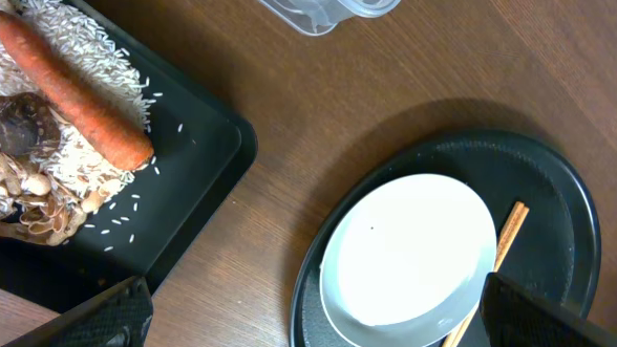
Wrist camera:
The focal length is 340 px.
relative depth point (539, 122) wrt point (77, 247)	76 mm
